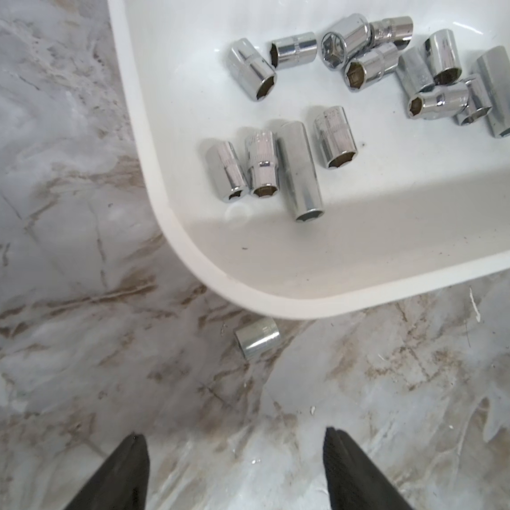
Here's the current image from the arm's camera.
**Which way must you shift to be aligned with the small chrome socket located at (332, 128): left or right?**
Right

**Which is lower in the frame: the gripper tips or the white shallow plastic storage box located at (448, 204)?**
The gripper tips

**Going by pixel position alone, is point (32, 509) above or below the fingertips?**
Below

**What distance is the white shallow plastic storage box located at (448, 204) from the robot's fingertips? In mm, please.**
Roughly 171 millimeters

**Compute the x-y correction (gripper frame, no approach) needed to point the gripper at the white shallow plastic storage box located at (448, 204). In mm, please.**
Right 122 millimeters; up 45 millimeters

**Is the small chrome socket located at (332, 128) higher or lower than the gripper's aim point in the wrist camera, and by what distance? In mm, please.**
Up 82 millimeters

